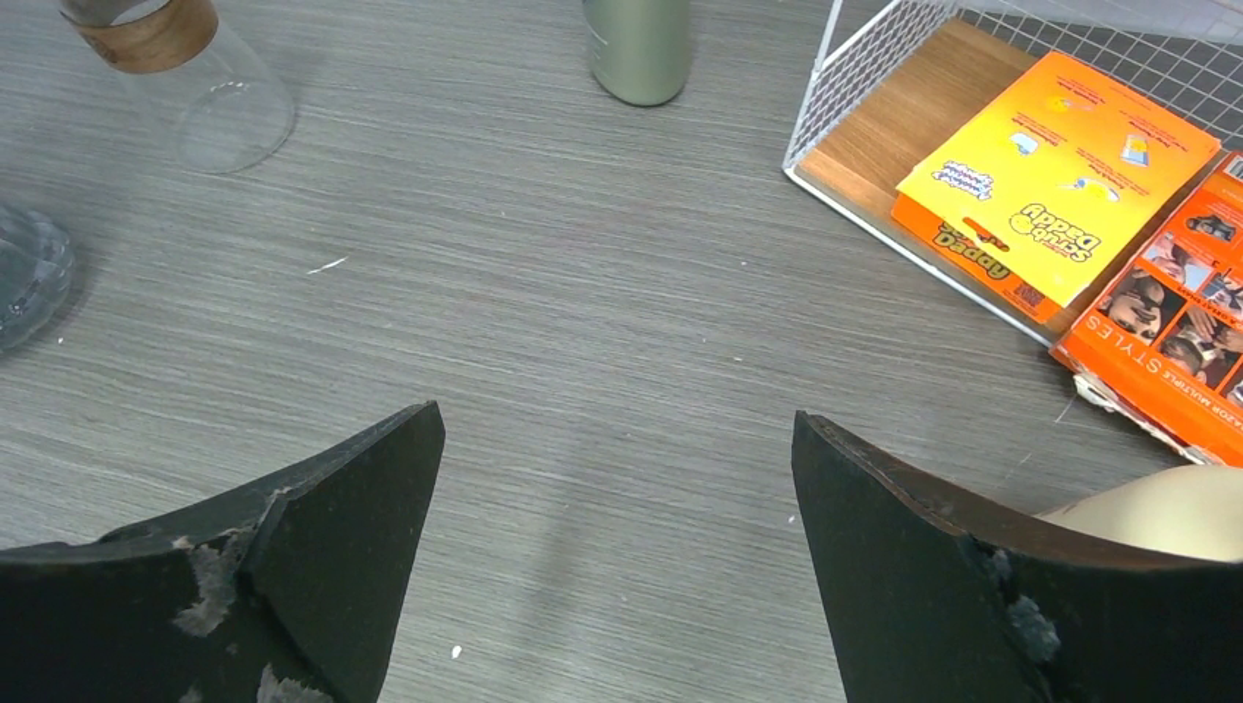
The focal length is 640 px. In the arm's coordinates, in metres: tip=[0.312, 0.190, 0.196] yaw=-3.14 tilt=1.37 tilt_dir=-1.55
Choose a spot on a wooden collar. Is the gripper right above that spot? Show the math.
Wooden collar: pixel (144, 32)
Where the gripper would land: (640, 562)
Gap right in the picture ≈ -0.266 m
Gap up in the picture ≈ 0.257 m
Picture right, in the arm's axes = (cos(yaw), sin(yaw)) = (cos(-3.14), sin(-3.14)) = (-1.000, -0.002)
Picture up, in the arm's axes = (-sin(yaw), cos(yaw)) = (0.002, -1.000)
Move = gap right × picture right + gap up × picture up = -0.266 × (-1.000, -0.002) + 0.257 × (0.002, -1.000) = (0.267, -0.256) m
Goal = tip + move = (0.312, 0.190) + (0.267, -0.256) = (0.579, -0.066) m
Distance to move = √(0.267² + (-0.256)²) = 0.370 m
Lined up (within 0.02 m)? 0.370 ≥ 0.02, so no
